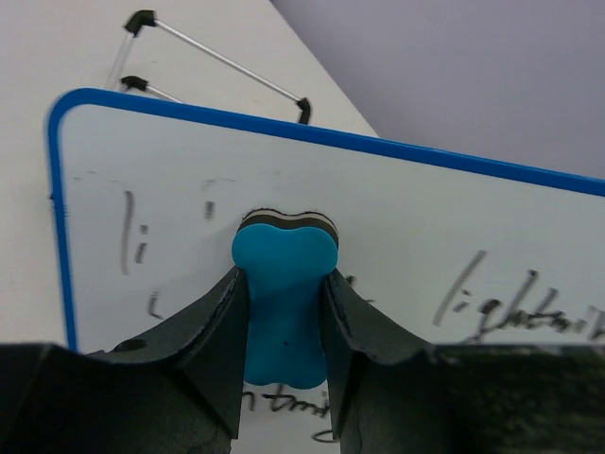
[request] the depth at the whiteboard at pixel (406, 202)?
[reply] 5.5 inches
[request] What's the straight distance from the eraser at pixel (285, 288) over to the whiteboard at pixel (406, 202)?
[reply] 2.3 inches
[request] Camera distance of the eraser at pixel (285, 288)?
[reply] 4.5 inches
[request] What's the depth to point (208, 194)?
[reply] 5.6 inches
